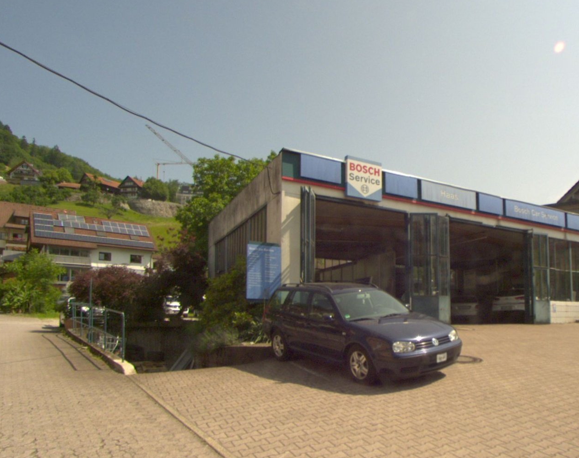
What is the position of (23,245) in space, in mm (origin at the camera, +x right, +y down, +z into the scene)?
(-44404, 3808, 84096)

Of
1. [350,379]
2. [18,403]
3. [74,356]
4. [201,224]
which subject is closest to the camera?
[350,379]

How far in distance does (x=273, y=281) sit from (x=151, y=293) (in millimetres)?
9396

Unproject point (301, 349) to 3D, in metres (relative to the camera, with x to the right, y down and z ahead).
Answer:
(0.24, 2.10, 7.23)

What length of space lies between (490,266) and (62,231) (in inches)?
2350

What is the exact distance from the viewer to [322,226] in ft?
52.7

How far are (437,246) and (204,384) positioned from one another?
8.99 meters

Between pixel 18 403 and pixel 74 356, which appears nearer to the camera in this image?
pixel 18 403

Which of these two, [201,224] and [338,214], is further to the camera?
[201,224]

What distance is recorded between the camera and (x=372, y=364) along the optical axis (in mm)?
5453

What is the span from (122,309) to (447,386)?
15.7 metres

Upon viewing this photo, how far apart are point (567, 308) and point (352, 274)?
30.7 ft

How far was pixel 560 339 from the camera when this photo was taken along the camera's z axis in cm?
1022

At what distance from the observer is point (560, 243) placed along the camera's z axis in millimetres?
16186

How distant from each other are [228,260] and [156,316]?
15.6 ft

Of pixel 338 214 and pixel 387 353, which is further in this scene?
pixel 338 214

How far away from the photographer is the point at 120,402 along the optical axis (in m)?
6.37

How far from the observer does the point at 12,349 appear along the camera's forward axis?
497 inches

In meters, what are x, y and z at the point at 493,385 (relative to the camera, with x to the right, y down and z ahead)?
(3.17, 2.39, 5.75)

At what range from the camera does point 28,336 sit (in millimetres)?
17691

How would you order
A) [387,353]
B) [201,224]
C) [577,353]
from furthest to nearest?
[201,224]
[577,353]
[387,353]

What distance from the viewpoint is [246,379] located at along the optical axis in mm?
7455

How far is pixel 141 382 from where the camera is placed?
7.77 meters
